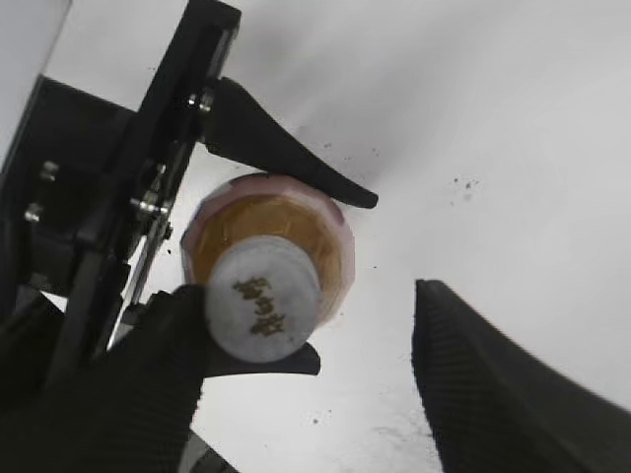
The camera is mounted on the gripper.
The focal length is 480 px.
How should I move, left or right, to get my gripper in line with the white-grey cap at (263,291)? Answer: left
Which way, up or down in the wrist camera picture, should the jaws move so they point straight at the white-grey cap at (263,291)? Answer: up
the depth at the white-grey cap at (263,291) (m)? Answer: 0.112 m
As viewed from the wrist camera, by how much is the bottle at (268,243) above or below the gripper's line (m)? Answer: up by 0.019 m
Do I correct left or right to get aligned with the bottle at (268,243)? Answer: left
